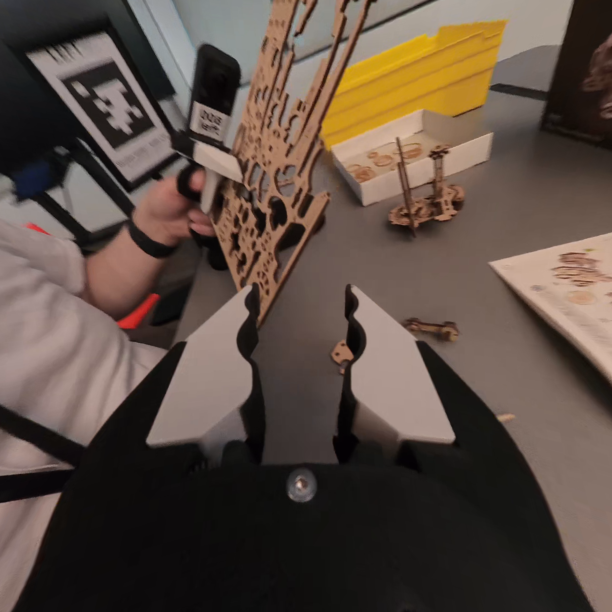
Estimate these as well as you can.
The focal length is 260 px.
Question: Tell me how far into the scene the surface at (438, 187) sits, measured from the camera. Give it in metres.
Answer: 0.263 metres

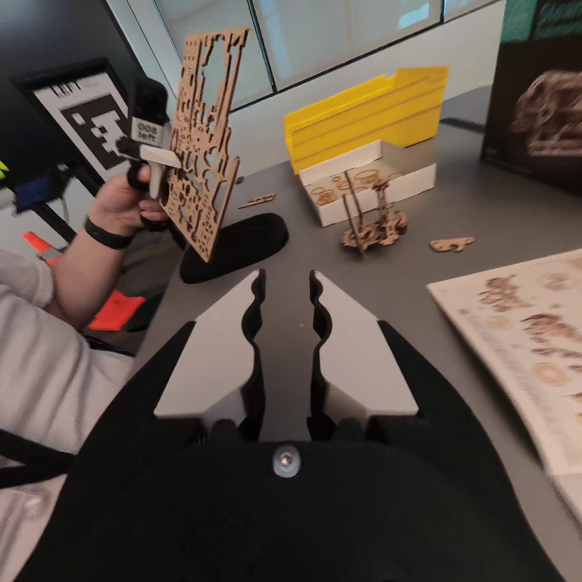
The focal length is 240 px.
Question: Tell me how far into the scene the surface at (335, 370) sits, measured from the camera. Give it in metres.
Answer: 0.074 metres

